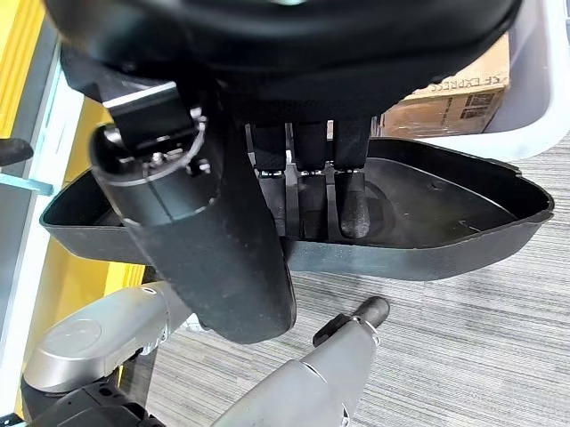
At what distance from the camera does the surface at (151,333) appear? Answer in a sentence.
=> Its depth is about 15.7 inches.
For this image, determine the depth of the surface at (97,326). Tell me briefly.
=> 13.4 inches or so.
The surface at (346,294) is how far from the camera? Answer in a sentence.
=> I'd say 29.2 inches.
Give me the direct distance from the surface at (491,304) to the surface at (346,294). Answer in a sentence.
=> I get 12.8 inches.
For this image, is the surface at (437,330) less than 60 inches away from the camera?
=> Yes.
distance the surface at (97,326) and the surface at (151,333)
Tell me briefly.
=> About 3.1 inches.
